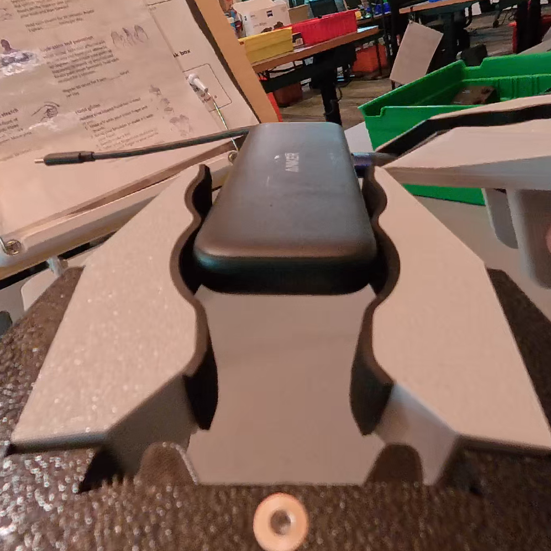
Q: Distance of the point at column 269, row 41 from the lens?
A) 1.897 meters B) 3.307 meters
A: A
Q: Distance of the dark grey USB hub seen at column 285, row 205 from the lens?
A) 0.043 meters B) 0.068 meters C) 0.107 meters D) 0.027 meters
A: C
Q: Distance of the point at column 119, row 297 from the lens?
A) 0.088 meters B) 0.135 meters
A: A
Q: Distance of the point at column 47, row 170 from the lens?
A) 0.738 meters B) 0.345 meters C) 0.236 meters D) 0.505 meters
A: B
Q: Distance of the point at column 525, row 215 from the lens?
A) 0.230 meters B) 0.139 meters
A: B
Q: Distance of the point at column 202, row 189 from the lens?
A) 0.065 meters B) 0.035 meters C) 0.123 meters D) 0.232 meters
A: C
